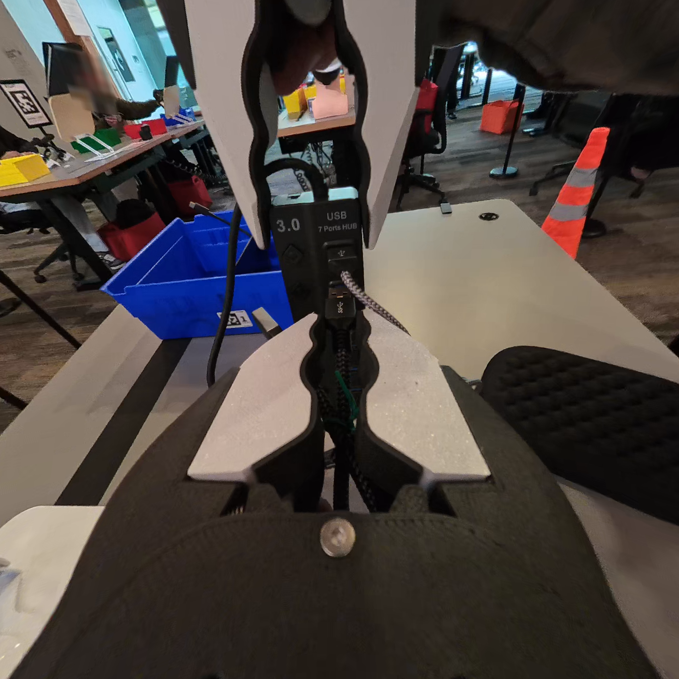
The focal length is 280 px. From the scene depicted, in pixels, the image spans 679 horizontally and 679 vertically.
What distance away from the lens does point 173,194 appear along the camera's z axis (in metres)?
2.922

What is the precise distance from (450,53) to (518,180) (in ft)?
3.898

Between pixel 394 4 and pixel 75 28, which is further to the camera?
pixel 75 28

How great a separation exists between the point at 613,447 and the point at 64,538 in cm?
46.1

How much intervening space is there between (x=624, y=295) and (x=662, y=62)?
65.13 inches

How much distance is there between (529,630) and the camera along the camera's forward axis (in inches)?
1.56

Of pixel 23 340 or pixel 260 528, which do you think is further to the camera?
pixel 23 340

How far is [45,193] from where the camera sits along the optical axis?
1665 millimetres

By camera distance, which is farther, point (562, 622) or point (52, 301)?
point (52, 301)

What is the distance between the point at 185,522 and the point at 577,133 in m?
2.860

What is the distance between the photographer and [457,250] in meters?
0.485

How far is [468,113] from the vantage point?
466.4 centimetres

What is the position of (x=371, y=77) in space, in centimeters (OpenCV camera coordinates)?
(1.2, -9.8, 10.6)

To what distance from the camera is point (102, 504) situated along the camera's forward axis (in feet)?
0.871

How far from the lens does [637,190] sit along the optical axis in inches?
78.65

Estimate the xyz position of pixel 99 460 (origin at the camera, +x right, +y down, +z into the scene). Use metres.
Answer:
(-0.252, 0.127, 0.299)

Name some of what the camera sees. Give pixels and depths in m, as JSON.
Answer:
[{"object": "desk", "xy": [477, 279], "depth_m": 0.422}, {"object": "black hub", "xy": [316, 235], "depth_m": 0.141}]

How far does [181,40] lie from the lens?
0.101 m
